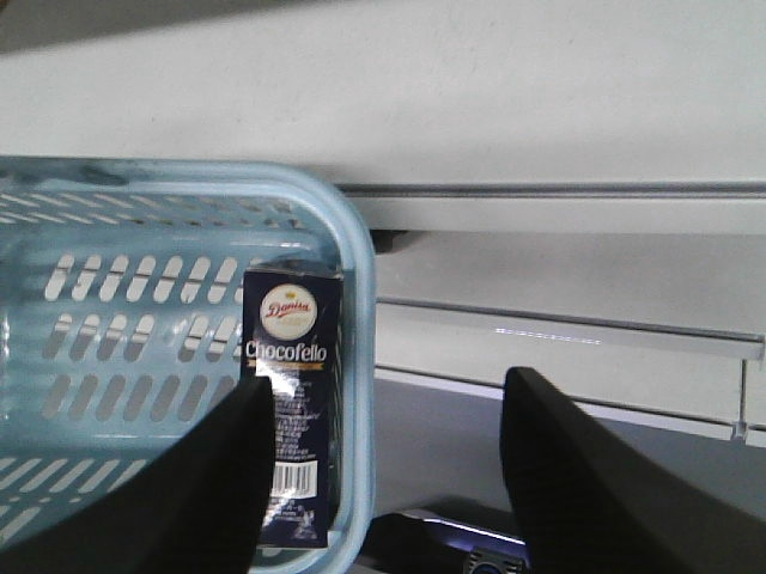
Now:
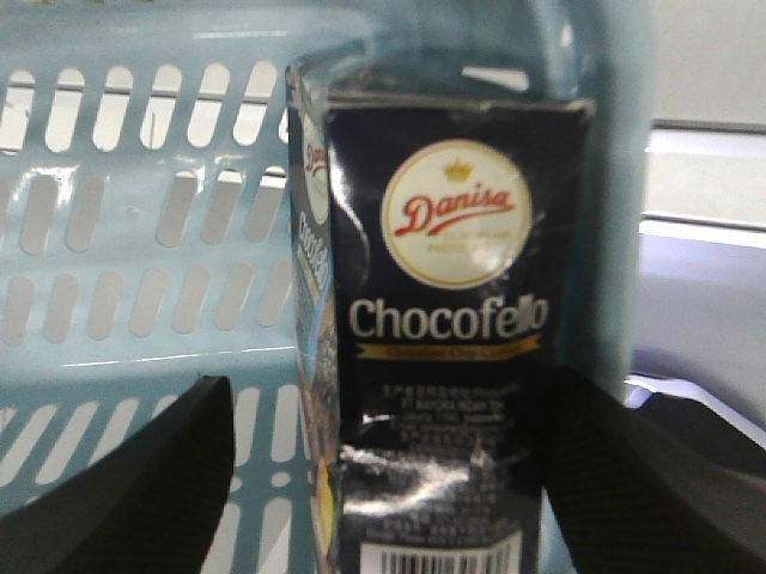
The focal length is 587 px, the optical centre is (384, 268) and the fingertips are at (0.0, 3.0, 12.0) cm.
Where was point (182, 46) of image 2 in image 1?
[213, 247]
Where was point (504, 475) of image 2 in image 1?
[304, 424]
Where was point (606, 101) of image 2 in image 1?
[354, 282]
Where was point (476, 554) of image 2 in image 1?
[292, 465]
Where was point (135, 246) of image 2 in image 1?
[165, 360]
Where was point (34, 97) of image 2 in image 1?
[125, 271]
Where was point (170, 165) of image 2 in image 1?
[195, 313]
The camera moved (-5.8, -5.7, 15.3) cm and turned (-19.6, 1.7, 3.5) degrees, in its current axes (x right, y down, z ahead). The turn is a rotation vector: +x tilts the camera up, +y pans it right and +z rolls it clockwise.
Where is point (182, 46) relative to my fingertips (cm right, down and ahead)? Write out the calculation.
In image 1: (213, 247)
Lens distortion: small
Without the rotation = (213, 247) rotated by (19.6, -1.7, -3.5) degrees = (173, 46)
Shift in x = 173 - 182 = -9 px, too small to triangulate
Estimated depth ≈ 22.5 cm
Right of the camera = (x - centre x) × depth / focal length = (182 - 384) × 22.5 / 587 = -7.7 cm
Down from the camera = (y - centre y) × depth / focal length = (46 - 268) × 22.5 / 587 = -8.5 cm
Offset = (right, down, depth) - fingertips = (-7.7, -8.5, 22.5) - (0.0, 3.0, 12.0) = (-7.7, -11.5, 10.5) cm
Between the fingers? no
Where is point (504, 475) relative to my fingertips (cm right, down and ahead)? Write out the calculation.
In image 1: (304, 424)
Lens distortion: small
Without the rotation = (304, 424) rotated by (19.6, -1.7, -3.5) degrees = (292, 225)
Shift in y = 225 - 475 = -250 px
Pixels from centre = 225 - 268 = -43 px
Depth = (focal length × move down - pixels from centre × move ahead) / shift = (587 × (-5.7) - (-43) × 15.3) / (-250) = (-3345.9 - (-657.9)) / (-250) = -2688 / (-250) = 10.8 cm
Right of the camera = (x - centre x) × depth / focal length = (504 - 384) × 10.8 / 587 = 2.2 cm
Down from the camera = (y - centre y) × depth / focal length = (475 - 268) × 10.8 / 587 = 3.8 cm
Offset = (right, down, depth) - fingertips = (2.2, 3.8, 10.8) - (0.0, 3.0, 12.0) = (2.2, 0.8, -1.2) cm
Between the fingers? maybe
